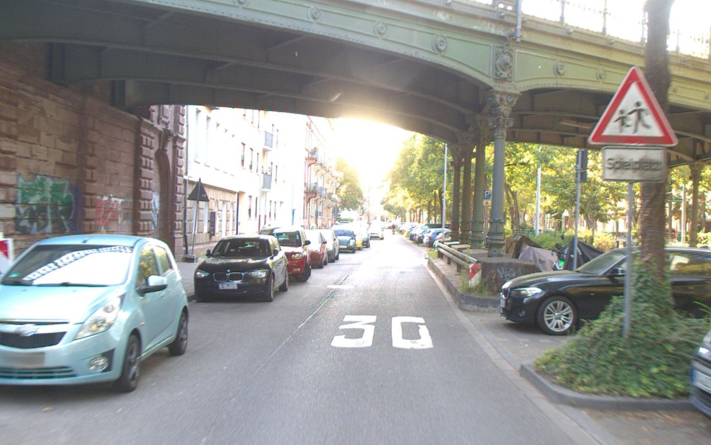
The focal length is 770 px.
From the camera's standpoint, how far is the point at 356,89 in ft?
78.6

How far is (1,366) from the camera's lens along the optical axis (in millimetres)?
6995

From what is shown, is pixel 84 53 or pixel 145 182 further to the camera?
pixel 145 182

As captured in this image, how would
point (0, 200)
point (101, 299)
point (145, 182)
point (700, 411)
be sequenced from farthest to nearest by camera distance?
point (145, 182)
point (0, 200)
point (101, 299)
point (700, 411)

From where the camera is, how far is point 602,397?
6891 mm

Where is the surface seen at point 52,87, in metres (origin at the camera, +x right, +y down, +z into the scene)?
(-6.78, -2.86, 17.28)

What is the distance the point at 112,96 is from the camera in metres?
23.3

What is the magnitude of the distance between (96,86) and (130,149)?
6.44ft

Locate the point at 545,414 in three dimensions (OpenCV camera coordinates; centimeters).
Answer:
(173, 167, 693)

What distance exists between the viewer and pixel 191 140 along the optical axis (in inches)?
1183

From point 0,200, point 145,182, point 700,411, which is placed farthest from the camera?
point 145,182

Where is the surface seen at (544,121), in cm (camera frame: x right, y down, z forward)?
(707, -359, 2864)

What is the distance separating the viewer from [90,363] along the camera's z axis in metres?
7.16

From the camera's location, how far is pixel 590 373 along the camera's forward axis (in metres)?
7.40

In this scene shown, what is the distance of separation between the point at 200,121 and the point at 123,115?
399 inches

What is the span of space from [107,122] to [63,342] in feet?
48.2

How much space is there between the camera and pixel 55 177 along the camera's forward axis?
58.5ft

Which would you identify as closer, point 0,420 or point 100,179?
point 0,420

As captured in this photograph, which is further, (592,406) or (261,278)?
(261,278)

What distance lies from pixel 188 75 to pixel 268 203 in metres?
35.0

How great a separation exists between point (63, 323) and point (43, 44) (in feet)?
33.9

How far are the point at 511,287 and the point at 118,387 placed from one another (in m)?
7.30

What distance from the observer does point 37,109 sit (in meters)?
16.8
